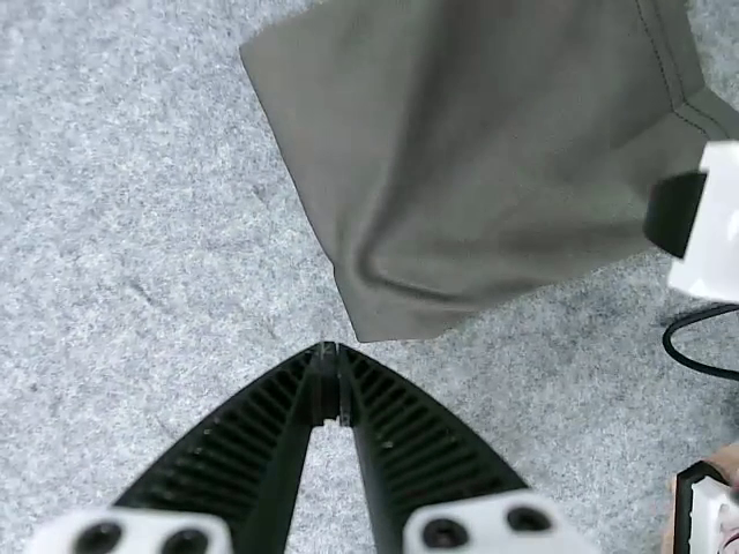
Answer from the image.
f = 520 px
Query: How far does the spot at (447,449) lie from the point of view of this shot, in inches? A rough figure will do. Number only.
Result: 4
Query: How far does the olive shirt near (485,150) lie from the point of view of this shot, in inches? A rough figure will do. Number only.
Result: 9
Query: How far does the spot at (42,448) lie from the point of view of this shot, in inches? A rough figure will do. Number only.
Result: 11
